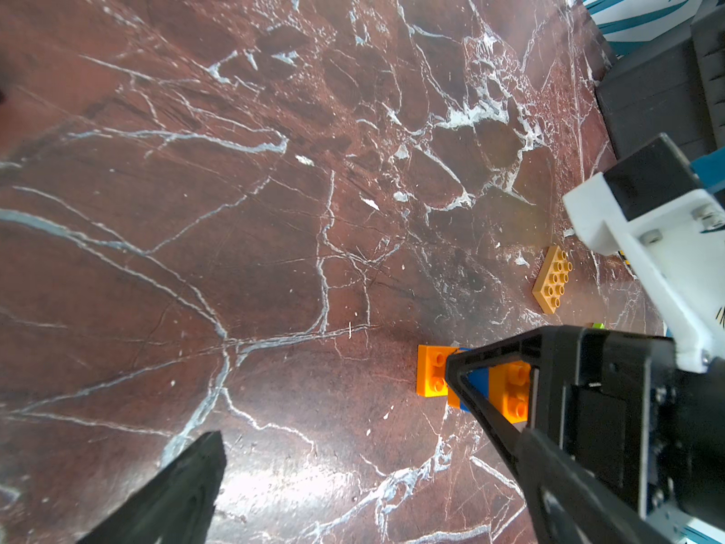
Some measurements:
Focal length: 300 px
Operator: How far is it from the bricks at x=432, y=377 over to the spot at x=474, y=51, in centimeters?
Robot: Approximately 27.7 centimeters.
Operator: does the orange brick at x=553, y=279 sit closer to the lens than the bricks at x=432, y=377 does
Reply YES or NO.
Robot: NO.
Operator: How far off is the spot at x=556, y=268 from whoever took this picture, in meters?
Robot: Approximately 0.311 meters.
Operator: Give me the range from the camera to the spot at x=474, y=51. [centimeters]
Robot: Approximately 28.2 centimeters.
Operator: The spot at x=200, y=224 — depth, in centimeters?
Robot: Approximately 14.9 centimeters.
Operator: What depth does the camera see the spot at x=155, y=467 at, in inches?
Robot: Approximately 5.2 inches.
